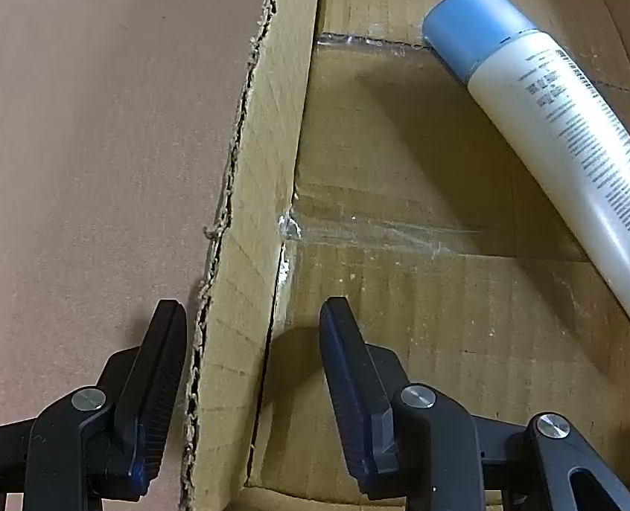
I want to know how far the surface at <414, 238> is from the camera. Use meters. around 0.143 meters
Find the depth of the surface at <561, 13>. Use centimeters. around 17.8 centimeters
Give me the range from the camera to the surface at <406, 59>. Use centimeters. around 16.5 centimeters
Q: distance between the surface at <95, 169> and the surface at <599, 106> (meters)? around 0.181 meters
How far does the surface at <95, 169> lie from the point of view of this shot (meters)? around 0.152 meters
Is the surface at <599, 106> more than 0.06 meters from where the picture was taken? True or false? true
